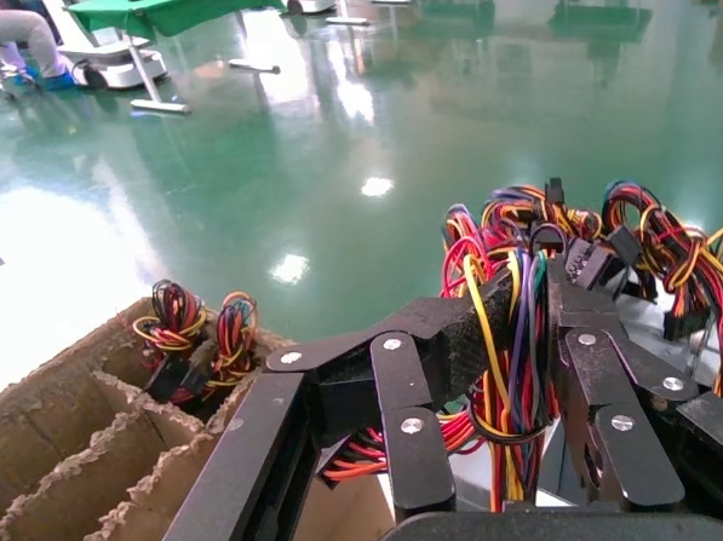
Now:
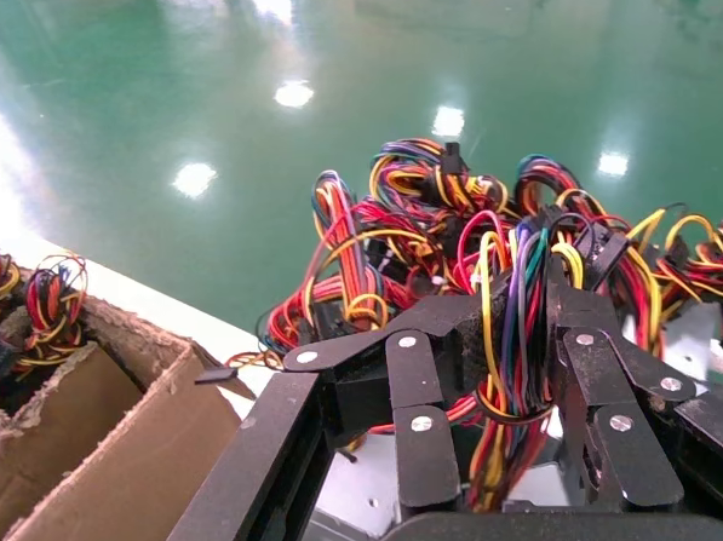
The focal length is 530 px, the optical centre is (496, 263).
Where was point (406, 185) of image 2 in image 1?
[515, 219]
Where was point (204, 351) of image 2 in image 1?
hidden
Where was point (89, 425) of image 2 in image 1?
hidden
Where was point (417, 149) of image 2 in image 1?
[520, 193]
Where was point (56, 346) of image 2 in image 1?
[233, 371]
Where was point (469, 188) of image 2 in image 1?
[570, 216]
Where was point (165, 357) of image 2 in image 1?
hidden
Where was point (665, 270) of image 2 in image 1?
out of view
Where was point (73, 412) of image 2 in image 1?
hidden
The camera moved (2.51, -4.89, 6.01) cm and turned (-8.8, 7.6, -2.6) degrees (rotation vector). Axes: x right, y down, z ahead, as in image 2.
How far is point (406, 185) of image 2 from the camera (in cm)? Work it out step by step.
Same point in image 1: (515, 219)
Lens distortion: small
Without the rotation = (515, 219) rotated by (8.8, -7.6, 2.6) degrees = (448, 134)
Disparity in y = 134 - 185 = -51 px
Pixels from centre = 134 - 263 = -129 px
Depth = (focal length × move down - pixels from centre × move ahead) / disparity = (530 × (-4.89) - (-129) × 6.01) / (-51) = (-2591.7 - (-775.29)) / (-51) = -1816.41 / (-51) = 35.6 cm
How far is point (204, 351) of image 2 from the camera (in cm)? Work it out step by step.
Same point in image 1: hidden, so can't triangulate
Estimated depth ≈ 39.5 cm
